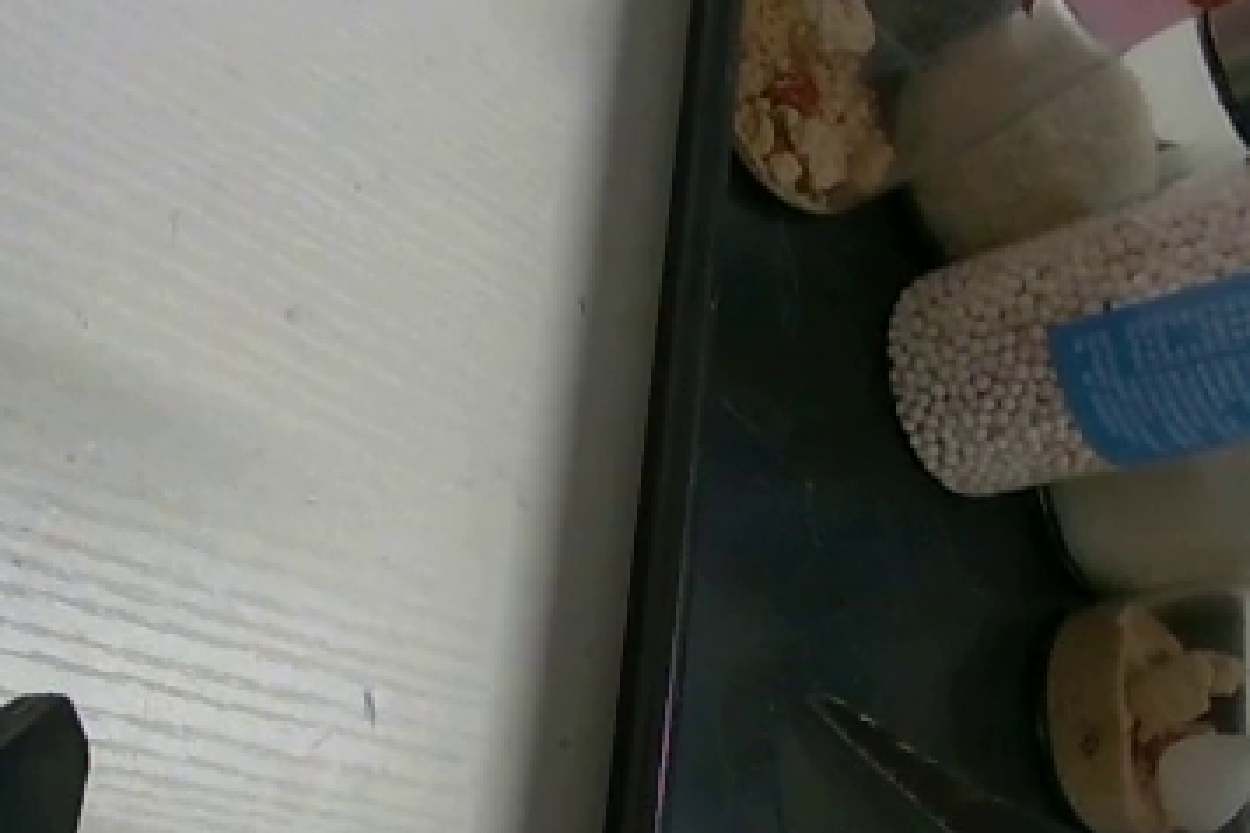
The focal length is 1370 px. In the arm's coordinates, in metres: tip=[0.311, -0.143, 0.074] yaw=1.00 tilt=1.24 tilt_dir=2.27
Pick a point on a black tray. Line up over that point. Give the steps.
Black tray: pixel (649, 771)
Going straight down, the gripper lands at: (149, 774)
Gap right in the picture ≈ 0.086 m
Gap up in the picture ≈ 0.004 m
Picture right, in the arm's axes = (cos(yaw), sin(yaw)) = (cos(1.00), sin(1.00)) = (0.540, 0.841)
Picture up, in the arm's axes = (-sin(yaw), cos(yaw)) = (-0.841, 0.540)
Move = gap right · picture right + gap up · picture up = 0.086 · (0.540, 0.841) + 0.004 · (-0.841, 0.540) = (0.043, 0.074) m
Target = tip + move = (0.311, -0.143) + (0.043, 0.074) = (0.354, -0.069) m
Distance to move = √(0.043² + 0.074²) = 0.086 m
Lined up before the move (within 0.02 m)? 0.086 ≥ 0.02, so no
